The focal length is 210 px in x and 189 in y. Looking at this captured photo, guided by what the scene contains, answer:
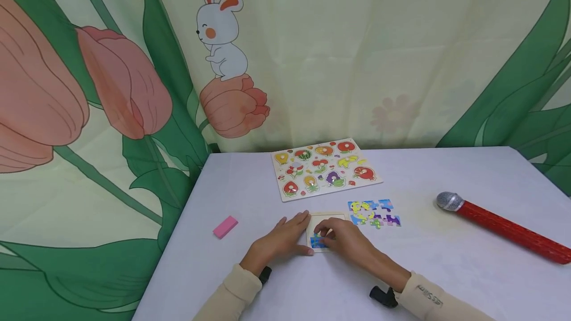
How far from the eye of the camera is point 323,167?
0.664 m

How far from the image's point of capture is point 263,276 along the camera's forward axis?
0.431 m

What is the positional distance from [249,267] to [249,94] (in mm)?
523

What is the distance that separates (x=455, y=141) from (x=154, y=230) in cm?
95.4

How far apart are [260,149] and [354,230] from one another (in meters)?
0.523

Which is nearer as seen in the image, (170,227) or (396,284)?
(396,284)

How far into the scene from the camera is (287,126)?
2.363 ft

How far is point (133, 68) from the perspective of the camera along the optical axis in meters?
0.495

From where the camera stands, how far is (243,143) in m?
0.798

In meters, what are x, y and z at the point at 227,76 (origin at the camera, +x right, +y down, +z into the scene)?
(-0.156, -0.265, 0.590)

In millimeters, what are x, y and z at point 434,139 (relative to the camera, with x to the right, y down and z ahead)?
(533, -80, 731)

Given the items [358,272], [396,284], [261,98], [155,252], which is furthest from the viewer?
[261,98]

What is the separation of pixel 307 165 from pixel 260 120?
243 millimetres

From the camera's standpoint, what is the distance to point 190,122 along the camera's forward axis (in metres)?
0.704

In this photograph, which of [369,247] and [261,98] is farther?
[261,98]

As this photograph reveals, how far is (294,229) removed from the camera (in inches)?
18.20

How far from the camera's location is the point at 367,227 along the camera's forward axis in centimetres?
51.5

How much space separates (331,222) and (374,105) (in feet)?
1.446

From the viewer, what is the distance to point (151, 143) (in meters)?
0.562

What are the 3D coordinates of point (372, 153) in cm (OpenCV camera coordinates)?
(29.6, -2.7, 68.6)

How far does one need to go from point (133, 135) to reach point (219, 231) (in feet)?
1.082

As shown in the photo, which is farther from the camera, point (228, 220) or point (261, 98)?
point (261, 98)

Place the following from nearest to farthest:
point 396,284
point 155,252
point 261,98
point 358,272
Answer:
point 396,284, point 358,272, point 155,252, point 261,98
